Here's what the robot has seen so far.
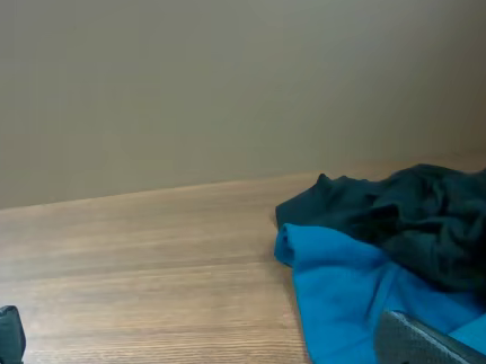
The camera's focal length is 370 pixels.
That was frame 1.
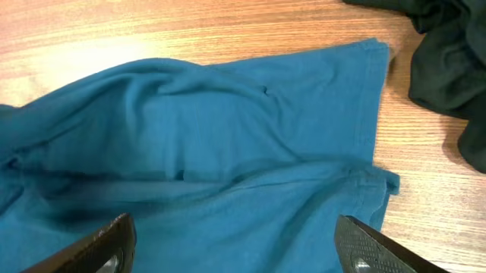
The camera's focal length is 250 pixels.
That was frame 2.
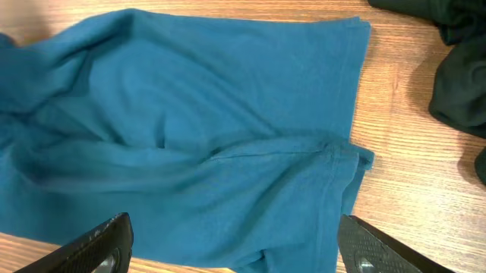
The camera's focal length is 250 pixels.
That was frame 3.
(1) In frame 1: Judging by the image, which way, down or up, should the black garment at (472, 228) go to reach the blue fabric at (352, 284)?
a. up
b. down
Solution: b. down
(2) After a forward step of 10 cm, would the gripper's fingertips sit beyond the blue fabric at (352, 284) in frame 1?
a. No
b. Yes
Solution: a. No
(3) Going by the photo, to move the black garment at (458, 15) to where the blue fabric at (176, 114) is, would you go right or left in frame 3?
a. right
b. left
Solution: b. left
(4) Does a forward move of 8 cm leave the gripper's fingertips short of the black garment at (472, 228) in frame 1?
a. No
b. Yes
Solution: b. Yes
